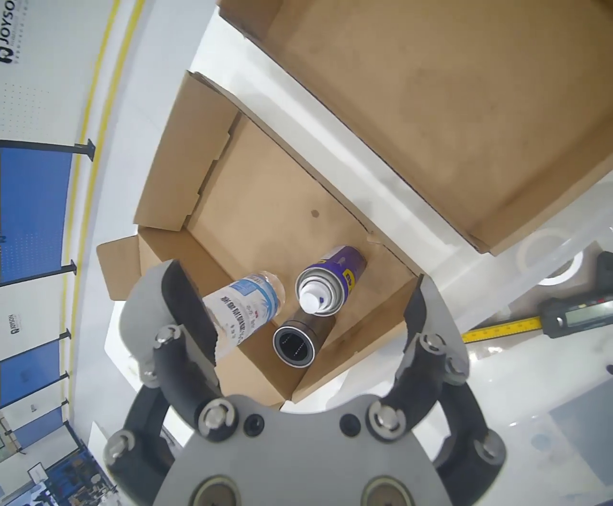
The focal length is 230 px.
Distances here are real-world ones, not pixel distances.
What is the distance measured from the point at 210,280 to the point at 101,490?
2351mm

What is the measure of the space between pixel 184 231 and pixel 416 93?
1.142ft

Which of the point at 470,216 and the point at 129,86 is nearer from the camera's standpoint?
the point at 470,216

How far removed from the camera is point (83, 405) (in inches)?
151.93

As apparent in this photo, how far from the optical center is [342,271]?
0.190 meters

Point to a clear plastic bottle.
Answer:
[244, 300]

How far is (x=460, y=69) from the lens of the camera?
0.182 metres

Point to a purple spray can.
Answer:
(331, 284)

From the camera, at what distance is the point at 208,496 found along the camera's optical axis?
0.047 m

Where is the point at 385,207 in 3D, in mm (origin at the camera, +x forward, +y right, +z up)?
(239, 87, 58)

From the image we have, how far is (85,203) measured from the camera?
6.662 ft

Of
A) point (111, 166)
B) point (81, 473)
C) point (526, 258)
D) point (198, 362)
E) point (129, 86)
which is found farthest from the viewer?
point (81, 473)

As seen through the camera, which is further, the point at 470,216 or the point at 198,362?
the point at 470,216

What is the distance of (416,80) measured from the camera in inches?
7.76

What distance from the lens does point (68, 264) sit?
8.140ft

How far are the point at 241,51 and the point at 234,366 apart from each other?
1.310ft

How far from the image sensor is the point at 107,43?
4.732ft

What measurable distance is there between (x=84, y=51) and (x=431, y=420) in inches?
101.33

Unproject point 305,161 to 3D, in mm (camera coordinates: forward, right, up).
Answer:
(260, 4, 116)
